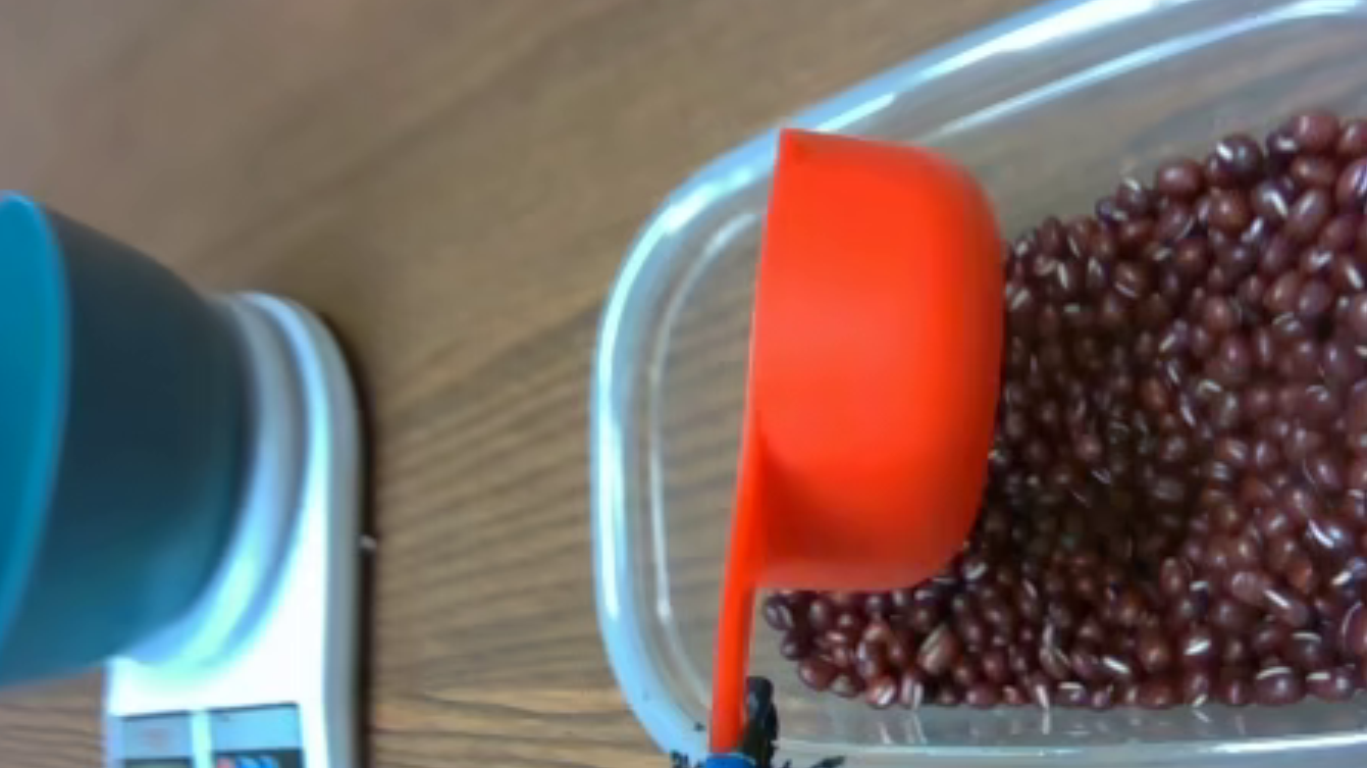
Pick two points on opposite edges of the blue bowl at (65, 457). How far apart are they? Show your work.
True size ≈ 13.8 cm
Edges: (24, 680), (106, 241)
Apparent size = √((106 - 24)² + (680 - 241)²) = 447 px
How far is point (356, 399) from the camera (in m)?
0.38
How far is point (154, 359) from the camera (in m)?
0.30
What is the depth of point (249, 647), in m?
0.35
